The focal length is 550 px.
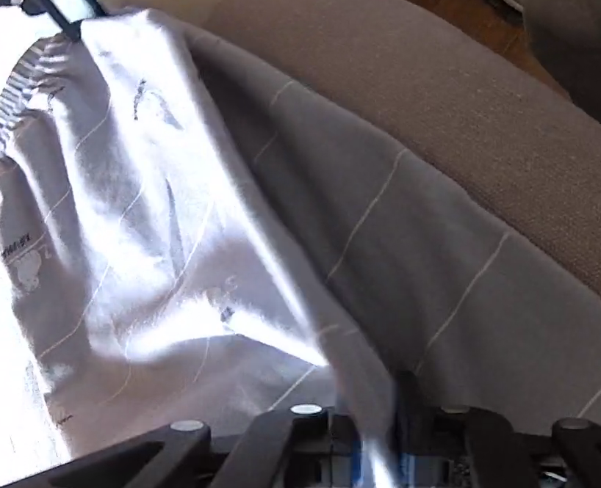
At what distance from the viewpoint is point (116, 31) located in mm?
206

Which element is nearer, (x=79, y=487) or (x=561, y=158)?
(x=79, y=487)

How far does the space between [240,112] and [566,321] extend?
12.3 cm

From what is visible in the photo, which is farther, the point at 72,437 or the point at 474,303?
the point at 72,437

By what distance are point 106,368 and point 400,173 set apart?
152 millimetres

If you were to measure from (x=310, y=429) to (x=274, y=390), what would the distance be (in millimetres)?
63

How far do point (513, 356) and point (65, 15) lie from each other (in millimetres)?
244

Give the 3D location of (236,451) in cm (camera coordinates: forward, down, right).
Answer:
(8.6, 3.4, -1.1)

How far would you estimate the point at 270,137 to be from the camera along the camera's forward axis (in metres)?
0.178

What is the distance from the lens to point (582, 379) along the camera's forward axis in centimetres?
12.1

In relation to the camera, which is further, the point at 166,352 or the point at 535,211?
the point at 166,352

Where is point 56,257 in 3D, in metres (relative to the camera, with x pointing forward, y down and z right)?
(0.240, 0.006, -0.115)

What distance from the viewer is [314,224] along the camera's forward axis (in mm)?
168

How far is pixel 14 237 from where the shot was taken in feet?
0.813

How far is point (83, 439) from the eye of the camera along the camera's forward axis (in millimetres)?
212

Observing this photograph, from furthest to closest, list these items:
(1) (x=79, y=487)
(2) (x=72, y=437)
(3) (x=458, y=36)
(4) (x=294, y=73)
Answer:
(2) (x=72, y=437)
(4) (x=294, y=73)
(3) (x=458, y=36)
(1) (x=79, y=487)

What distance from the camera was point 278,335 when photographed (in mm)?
163

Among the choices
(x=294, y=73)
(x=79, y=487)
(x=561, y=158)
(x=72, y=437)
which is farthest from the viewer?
(x=72, y=437)

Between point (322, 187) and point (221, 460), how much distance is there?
9.8 centimetres

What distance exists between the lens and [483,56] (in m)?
0.150

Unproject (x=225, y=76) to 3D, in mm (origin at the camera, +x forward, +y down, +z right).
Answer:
(184, -58, -27)

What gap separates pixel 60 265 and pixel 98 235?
1.18 inches

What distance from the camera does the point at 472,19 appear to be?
0.861 meters
